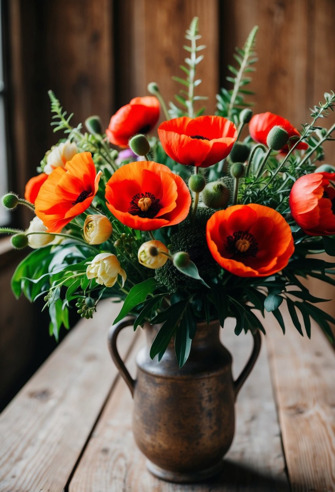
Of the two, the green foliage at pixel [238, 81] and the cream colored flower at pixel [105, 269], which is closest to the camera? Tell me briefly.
the cream colored flower
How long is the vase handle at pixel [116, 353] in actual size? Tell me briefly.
close to 8.9 centimeters
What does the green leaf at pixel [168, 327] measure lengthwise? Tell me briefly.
It comes to about 7.2 centimeters.
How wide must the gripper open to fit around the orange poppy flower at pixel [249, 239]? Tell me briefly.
Maybe 8.9 centimeters.
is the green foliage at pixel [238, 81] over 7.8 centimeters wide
No
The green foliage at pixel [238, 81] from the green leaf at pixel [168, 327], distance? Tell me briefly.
It comes to 34.3 centimeters.
